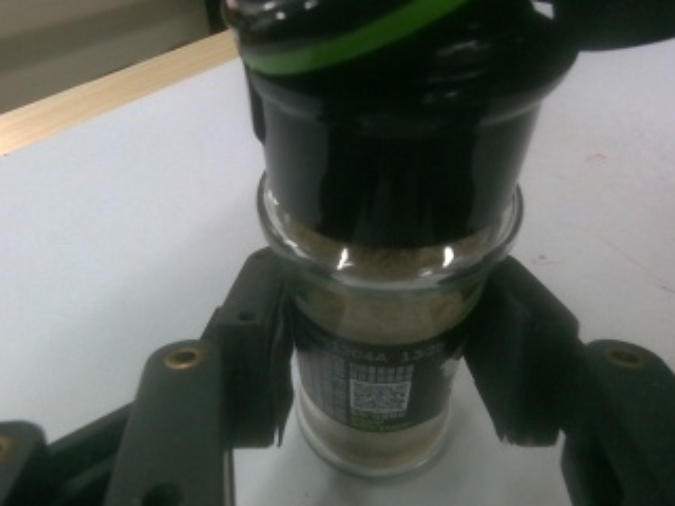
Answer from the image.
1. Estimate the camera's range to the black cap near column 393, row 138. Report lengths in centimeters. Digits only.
4.8
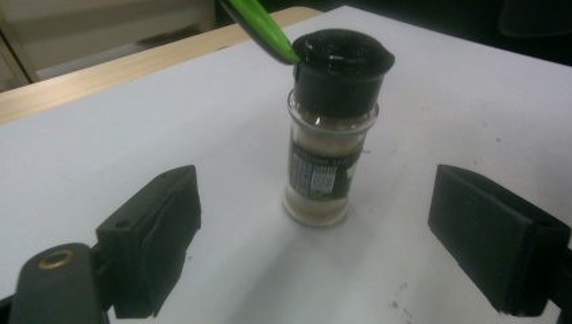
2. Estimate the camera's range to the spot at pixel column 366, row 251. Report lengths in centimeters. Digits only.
16.9
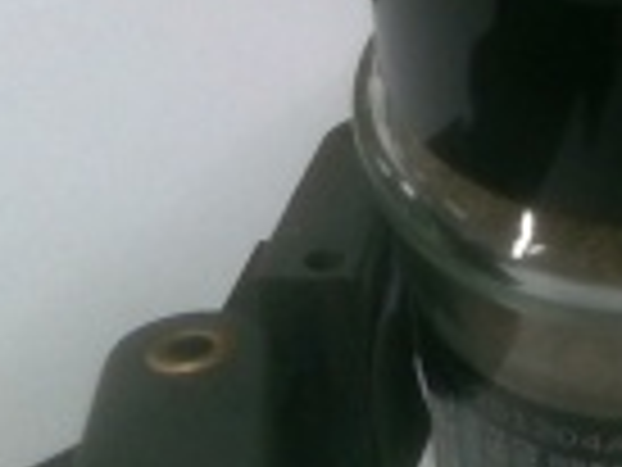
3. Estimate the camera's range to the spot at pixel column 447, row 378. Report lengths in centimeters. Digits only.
7.4
